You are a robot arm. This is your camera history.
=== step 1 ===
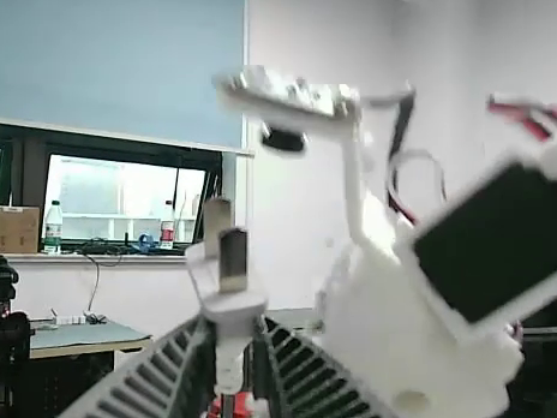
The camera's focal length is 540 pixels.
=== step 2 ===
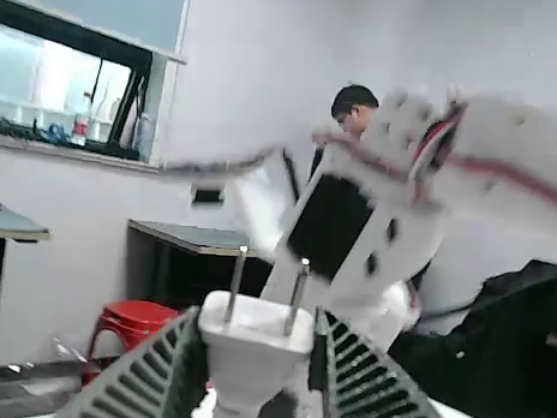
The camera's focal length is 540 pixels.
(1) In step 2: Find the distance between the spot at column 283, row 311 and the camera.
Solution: 124 mm
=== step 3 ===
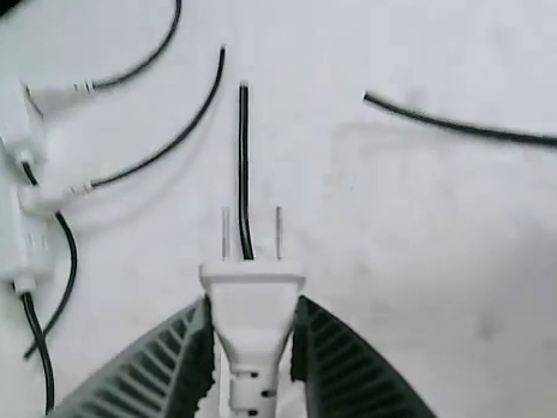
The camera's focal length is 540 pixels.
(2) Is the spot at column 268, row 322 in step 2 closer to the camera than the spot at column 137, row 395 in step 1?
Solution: Nope
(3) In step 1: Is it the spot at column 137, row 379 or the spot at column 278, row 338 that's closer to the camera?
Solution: The spot at column 137, row 379
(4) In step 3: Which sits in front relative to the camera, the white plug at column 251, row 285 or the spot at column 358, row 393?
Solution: The spot at column 358, row 393
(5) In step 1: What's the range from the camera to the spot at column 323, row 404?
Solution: 100 mm
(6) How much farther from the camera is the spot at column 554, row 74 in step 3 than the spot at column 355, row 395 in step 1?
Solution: 173 mm
